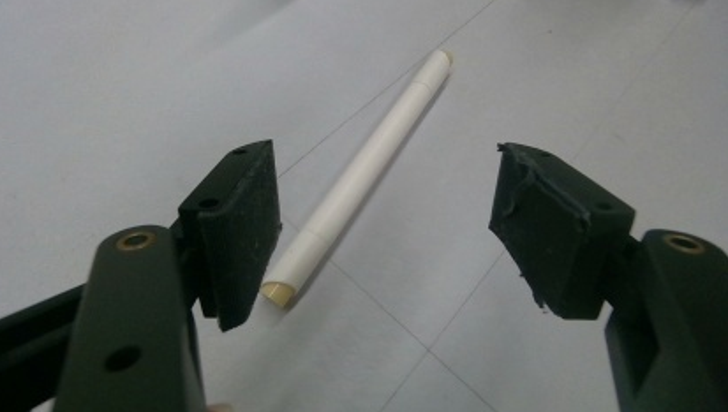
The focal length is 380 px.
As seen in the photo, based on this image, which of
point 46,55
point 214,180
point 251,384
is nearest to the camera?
point 214,180

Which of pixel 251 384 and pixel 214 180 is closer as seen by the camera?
pixel 214 180

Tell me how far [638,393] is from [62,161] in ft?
0.684

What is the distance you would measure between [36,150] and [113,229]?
0.056 meters

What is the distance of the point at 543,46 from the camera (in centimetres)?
21.5

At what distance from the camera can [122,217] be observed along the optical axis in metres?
0.154

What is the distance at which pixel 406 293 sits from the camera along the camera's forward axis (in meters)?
0.149

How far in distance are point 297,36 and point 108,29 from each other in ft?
0.324

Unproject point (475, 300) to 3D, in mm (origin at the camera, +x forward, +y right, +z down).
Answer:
(150, 43, 37)

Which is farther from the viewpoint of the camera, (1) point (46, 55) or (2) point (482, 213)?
(1) point (46, 55)

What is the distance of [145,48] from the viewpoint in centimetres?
19.4

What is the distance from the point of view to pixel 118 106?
17.8 centimetres

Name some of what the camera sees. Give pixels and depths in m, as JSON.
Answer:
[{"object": "white pen", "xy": [367, 171], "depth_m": 0.164}]

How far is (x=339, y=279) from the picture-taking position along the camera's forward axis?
0.149 meters

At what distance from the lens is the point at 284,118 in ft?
0.594

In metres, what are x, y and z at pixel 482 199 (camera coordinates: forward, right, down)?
(0.169, 0.052, -0.003)

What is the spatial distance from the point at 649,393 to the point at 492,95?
16.2 cm

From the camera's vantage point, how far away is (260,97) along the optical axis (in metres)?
0.186
